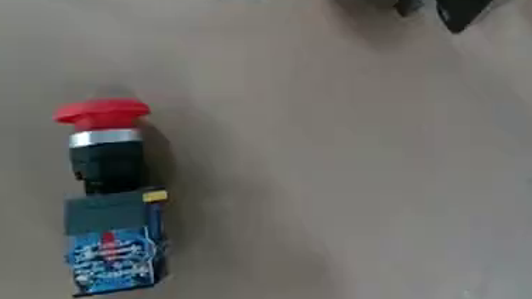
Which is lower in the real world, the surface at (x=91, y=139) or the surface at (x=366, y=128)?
surface at (x=366, y=128)

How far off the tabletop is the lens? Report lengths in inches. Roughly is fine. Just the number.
10

